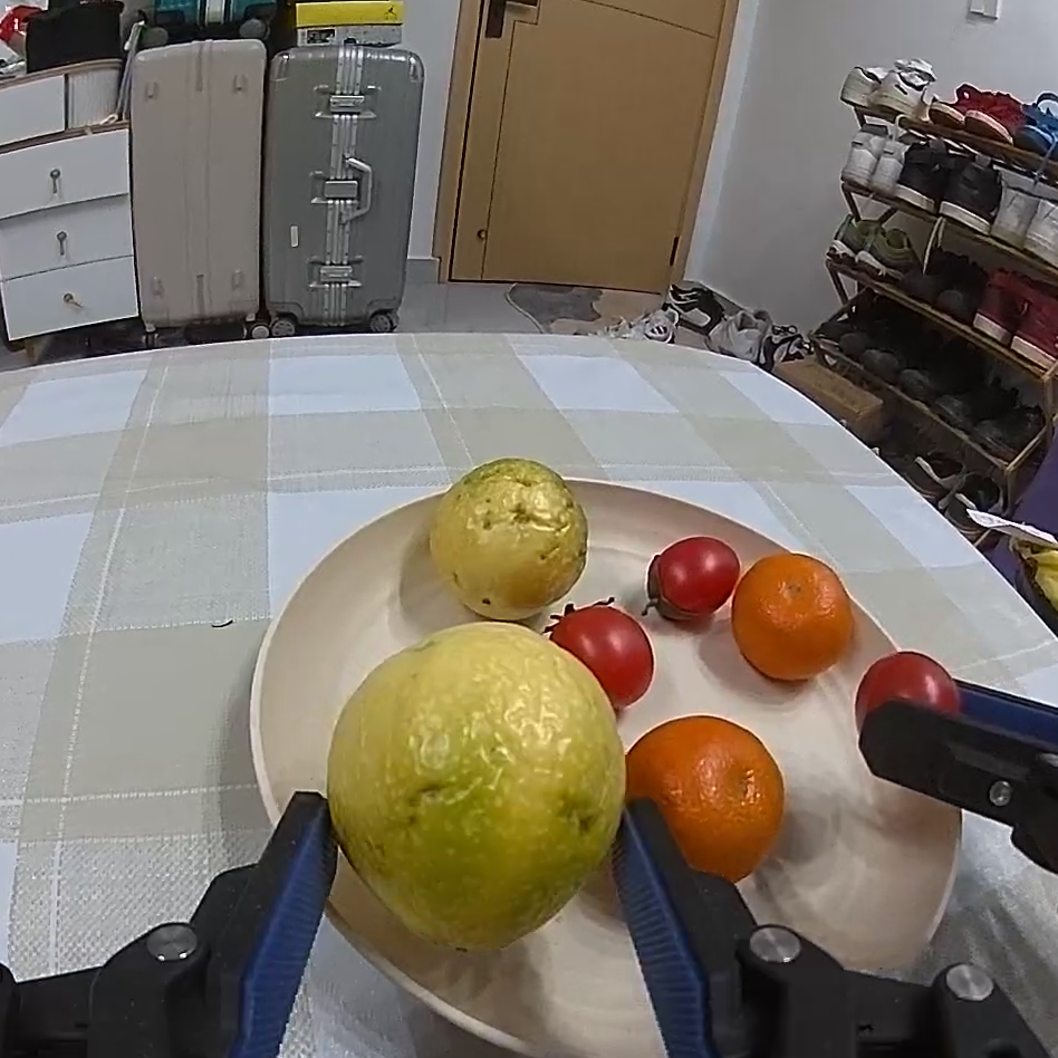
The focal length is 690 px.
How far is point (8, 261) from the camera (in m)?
1.14
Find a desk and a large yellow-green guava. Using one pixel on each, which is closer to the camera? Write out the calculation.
Desk: pixel (46, 558), depth ≈ 22.3 cm
Large yellow-green guava: pixel (478, 781), depth ≈ 9.7 cm
Depths: 9.7 < 22.3
Answer: large yellow-green guava
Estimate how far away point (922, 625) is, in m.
0.26
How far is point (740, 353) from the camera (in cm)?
172.1
